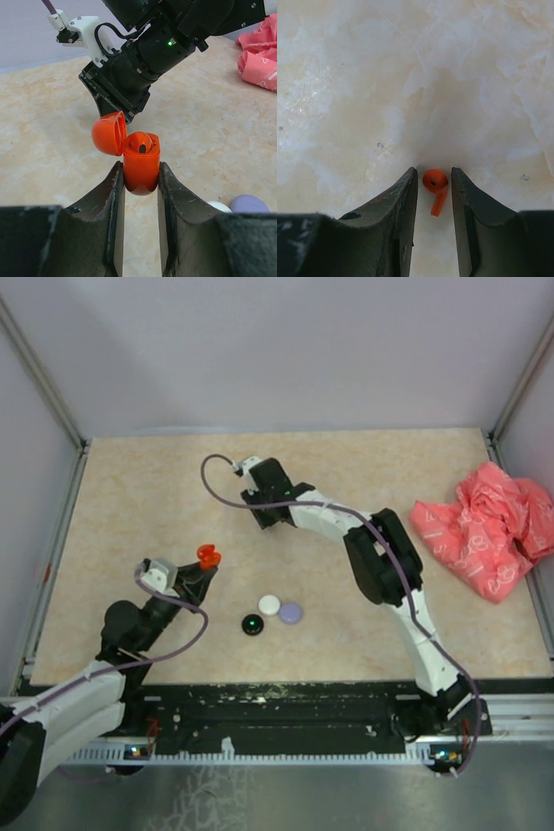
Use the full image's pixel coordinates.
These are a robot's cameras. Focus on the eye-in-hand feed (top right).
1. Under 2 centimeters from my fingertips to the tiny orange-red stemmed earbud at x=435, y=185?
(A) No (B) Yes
(B) Yes
